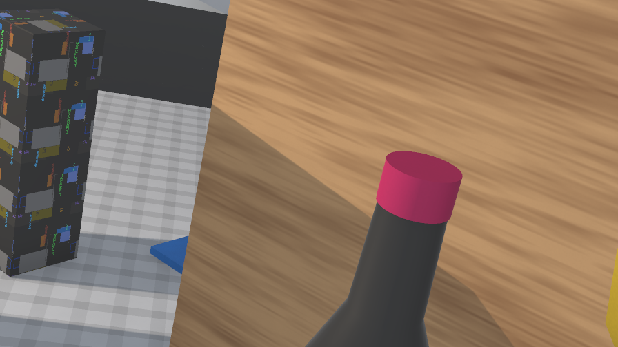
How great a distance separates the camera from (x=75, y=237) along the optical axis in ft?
2.702

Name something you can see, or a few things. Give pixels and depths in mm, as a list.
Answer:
- box (45,133): 751 mm

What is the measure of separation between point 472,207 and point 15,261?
1.483 ft

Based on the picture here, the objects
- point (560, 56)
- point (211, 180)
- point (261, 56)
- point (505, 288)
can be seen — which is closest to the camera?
point (560, 56)

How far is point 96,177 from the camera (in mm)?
1009

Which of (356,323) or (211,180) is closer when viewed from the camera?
(356,323)

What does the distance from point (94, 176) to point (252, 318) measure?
1.547 ft

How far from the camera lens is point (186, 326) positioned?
24.78 inches

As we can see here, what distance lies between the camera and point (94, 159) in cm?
105.3

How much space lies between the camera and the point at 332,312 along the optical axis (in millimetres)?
553

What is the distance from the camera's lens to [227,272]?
59.7 centimetres

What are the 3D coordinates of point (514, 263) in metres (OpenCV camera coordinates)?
(0.108, 0.047, 0.477)

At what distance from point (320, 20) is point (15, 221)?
373mm

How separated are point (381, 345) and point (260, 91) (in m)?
0.235

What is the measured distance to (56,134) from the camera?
760 millimetres

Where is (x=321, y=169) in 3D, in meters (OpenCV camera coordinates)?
(0.008, -0.002, 0.538)

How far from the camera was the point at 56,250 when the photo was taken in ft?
2.665

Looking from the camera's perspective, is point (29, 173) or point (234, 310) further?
point (29, 173)
